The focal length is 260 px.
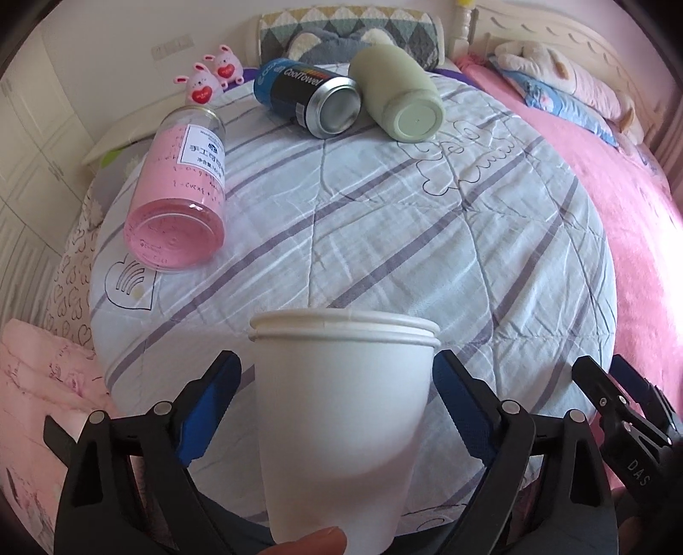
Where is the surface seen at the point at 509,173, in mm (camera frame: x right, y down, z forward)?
(161, -100, 191)

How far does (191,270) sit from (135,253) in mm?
42

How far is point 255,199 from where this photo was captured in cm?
18.5

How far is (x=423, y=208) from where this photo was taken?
17.4 centimetres

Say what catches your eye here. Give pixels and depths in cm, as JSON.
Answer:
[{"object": "pink jar", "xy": [179, 201], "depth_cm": 11.7}, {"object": "striped quilt", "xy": [427, 239], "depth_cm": 16.2}, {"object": "blue-black can", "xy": [312, 103], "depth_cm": 17.9}, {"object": "pale green bottle", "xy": [397, 98], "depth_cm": 17.2}, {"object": "white paper cup", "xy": [342, 410], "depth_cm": 6.8}]

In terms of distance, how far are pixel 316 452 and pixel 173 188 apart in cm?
14.0

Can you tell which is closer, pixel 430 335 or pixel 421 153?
pixel 430 335

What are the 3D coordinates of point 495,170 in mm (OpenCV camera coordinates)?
(145, -100, 192)

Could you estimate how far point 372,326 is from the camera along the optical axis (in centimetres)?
7.0

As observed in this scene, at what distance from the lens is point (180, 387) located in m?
0.125

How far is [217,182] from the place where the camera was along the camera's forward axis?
0.148 meters

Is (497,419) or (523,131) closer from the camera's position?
(497,419)

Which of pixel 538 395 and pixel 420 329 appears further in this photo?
pixel 538 395

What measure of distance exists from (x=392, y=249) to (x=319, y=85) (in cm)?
14.8

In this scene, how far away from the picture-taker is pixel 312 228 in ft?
0.558

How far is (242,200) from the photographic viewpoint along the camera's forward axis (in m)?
0.185

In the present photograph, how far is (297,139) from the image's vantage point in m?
0.220

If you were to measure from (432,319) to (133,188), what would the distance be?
308 mm
